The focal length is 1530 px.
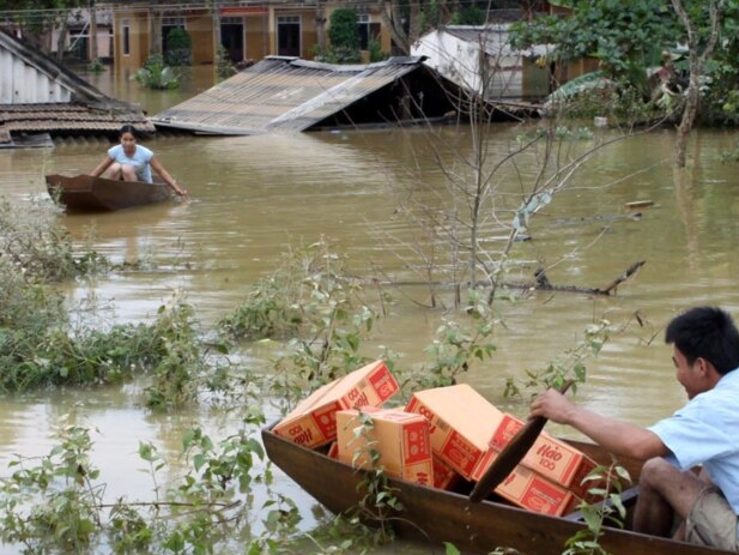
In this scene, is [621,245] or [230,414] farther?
[621,245]

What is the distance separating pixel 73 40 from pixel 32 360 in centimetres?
4680

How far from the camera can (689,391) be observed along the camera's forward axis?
5331mm

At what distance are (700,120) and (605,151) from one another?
14.0 feet

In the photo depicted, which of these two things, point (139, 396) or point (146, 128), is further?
point (146, 128)

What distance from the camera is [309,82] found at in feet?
96.3

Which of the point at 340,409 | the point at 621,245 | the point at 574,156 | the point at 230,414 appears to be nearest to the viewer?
the point at 340,409

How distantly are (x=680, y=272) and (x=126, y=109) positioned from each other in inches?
653

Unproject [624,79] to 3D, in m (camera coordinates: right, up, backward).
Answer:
(4.15, 3.22, -24.75)

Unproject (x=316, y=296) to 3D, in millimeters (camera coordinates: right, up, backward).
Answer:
(-269, -98, -7815)

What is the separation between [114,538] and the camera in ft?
21.0

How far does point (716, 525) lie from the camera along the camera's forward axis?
5291 millimetres

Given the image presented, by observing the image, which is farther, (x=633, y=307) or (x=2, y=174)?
(x=2, y=174)

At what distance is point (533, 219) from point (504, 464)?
10206 mm

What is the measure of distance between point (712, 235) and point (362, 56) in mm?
31645

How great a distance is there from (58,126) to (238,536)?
65.6 ft

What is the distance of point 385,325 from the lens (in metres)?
10.4

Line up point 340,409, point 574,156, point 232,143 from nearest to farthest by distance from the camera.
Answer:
point 340,409 → point 574,156 → point 232,143

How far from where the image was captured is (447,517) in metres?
5.86

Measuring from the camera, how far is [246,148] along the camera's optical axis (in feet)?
81.6

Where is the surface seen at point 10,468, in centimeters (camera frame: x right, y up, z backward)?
(-173, -92, -739)

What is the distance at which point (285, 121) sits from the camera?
91.1 feet

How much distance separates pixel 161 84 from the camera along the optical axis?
41075 millimetres
